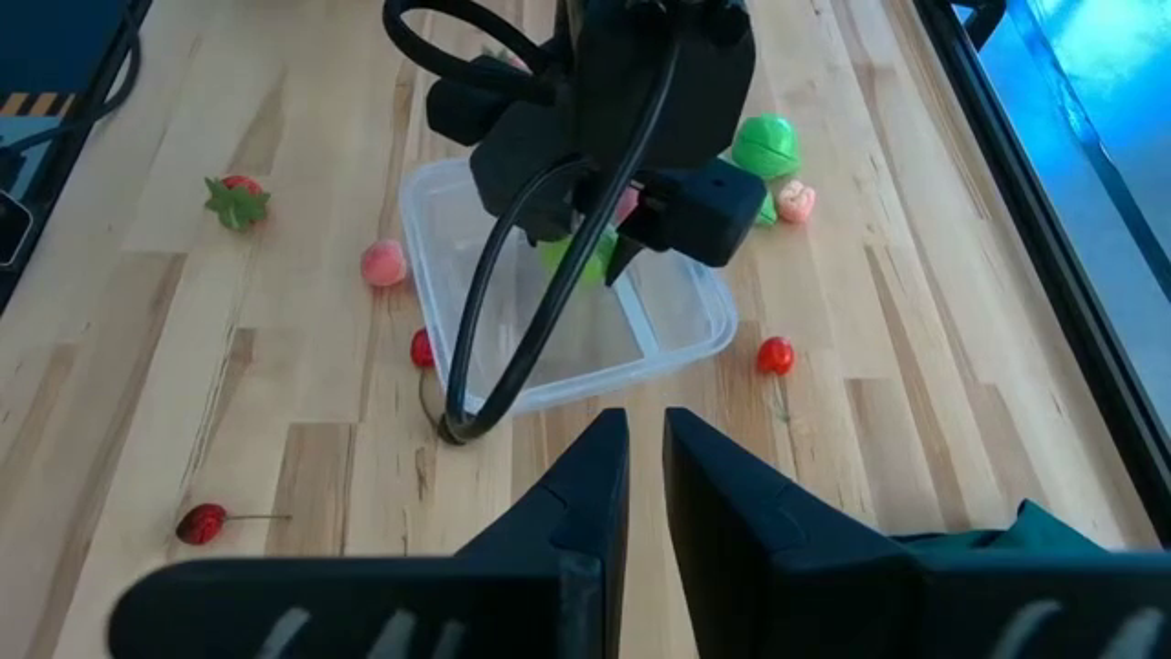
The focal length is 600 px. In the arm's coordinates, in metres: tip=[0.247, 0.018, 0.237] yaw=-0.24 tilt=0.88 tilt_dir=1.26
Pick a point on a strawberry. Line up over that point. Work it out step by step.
Strawberry: at (233, 202)
Going straight down, the gripper lands at: (571, 590)
Error right in the image ≈ -0.236 m
Error up in the image ≈ 0.236 m
Image right, in the arm's axes = (cos(yaw), sin(yaw)) = (cos(-0.24), sin(-0.24)) = (0.971, -0.238)
Image up, in the arm's axes = (-sin(yaw), cos(yaw)) = (0.238, 0.971)
Move = error right * image right + error up * image up = -0.236 * (0.971, -0.238) + 0.236 * (0.238, 0.971) = (-0.173, 0.285) m
Goal = tip + move = (0.247, 0.018) + (-0.173, 0.285) = (0.074, 0.303) m
Distance to move = sqrt((-0.173)^2 + 0.285^2) = 0.333 m
Lined up to begin with (within 0.02 m)? 0.333 >= 0.02, so no
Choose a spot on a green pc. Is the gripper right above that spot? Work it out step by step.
Green pc: at (765, 141)
Going straight down, the gripper lands at: (571, 590)
Error right in the image ≈ 0.141 m
Error up in the image ≈ 0.313 m
Image right, in the arm's axes = (cos(yaw), sin(yaw)) = (cos(-0.24), sin(-0.24)) = (0.971, -0.238)
Image up, in the arm's axes = (-sin(yaw), cos(yaw)) = (0.238, 0.971)
Move = error right * image right + error up * image up = 0.141 * (0.971, -0.238) + 0.313 * (0.238, 0.971) = (0.211, 0.270) m
Goal = tip + move = (0.247, 0.018) + (0.211, 0.270) = (0.458, 0.288) m
Distance to move = sqrt(0.211^2 + 0.270^2) = 0.343 m
Lined up (within 0.02 m)? 0.343 >= 0.02, so no
